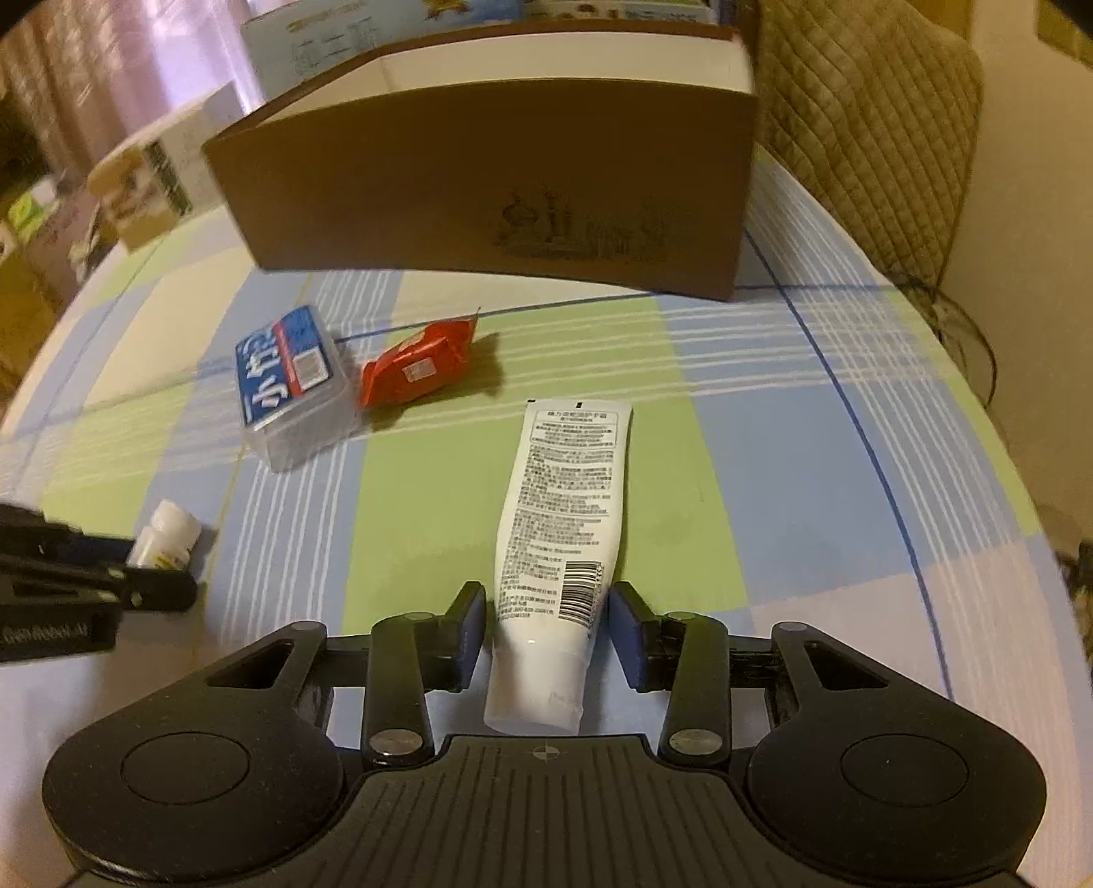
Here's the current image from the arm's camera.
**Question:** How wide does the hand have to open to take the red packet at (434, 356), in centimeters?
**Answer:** 2.7 centimeters

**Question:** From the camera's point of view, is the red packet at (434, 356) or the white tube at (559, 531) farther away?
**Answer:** the red packet

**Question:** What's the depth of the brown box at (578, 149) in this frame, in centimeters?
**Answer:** 20.1 centimeters

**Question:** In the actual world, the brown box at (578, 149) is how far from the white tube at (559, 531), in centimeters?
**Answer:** 17.3 centimeters

